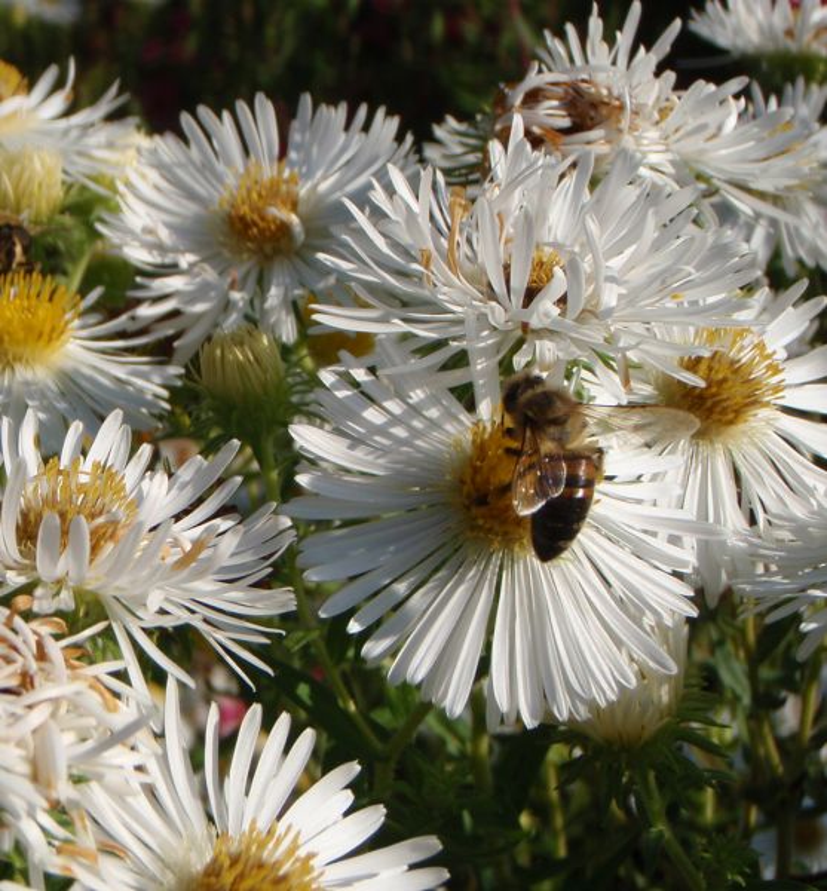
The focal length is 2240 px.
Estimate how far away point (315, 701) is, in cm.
16.5
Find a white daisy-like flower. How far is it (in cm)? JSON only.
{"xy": [539, 262], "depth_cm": 16.6}
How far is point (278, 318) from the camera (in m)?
0.190
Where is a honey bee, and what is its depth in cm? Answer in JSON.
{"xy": [564, 455], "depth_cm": 15.6}
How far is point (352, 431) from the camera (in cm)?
15.9
